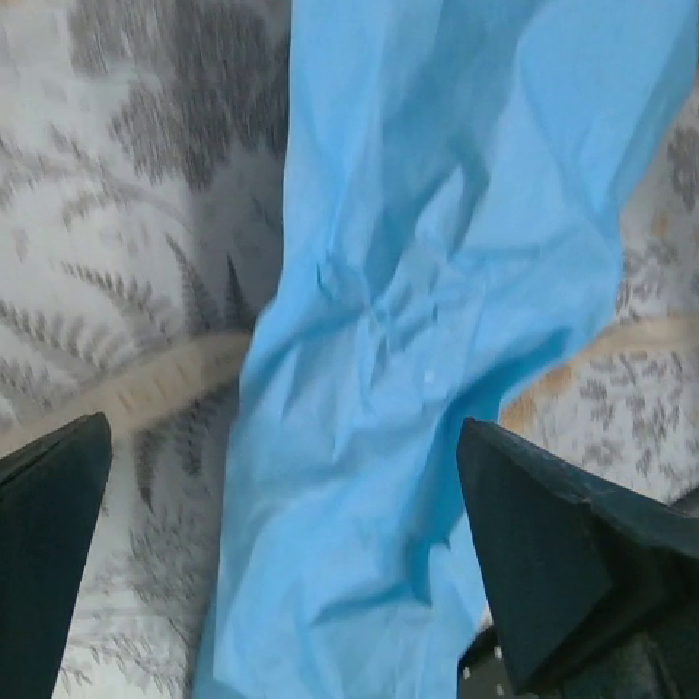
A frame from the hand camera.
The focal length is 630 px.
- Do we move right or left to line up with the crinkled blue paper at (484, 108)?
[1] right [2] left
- 1
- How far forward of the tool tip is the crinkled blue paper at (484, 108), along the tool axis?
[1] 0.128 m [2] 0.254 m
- 1
